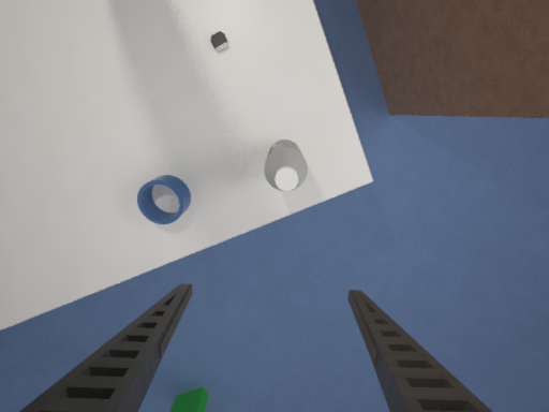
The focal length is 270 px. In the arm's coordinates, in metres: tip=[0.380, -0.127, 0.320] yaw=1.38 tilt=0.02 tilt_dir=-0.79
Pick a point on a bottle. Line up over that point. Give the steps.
Bottle: pixel (285, 160)
Where the gripper would land: (277, 166)
Gap right in the image ≈ 0.011 m
Gap up in the image ≈ 0.008 m
Image right, in the arm's axes = (cos(yaw), sin(yaw)) = (cos(1.38), sin(1.38)) = (0.190, 0.982)
Image up, in the arm's axes = (-sin(yaw), cos(yaw)) = (-0.982, 0.190)
Move = gap right × image right + gap up × image up = 0.011 × (0.190, 0.982) + 0.008 × (-0.982, 0.190) = (-0.006, 0.012) m
Target = tip + move = (0.380, -0.127) + (-0.006, 0.012) = (0.374, -0.115) m
Distance to move = √((-0.006)² + 0.012²) = 0.013 m
Lined up before moving (within 0.02 m)? 0.013 < 0.02, so yes
